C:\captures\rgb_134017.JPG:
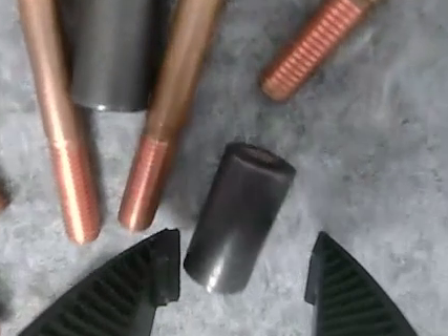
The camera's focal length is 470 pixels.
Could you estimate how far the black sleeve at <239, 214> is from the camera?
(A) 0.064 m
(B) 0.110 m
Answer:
(B)
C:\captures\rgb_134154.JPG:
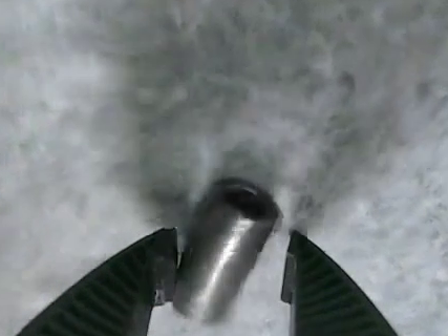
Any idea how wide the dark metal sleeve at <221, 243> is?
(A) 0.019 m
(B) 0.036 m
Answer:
(A)
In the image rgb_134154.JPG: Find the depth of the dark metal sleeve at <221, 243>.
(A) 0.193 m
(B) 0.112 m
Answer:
(B)
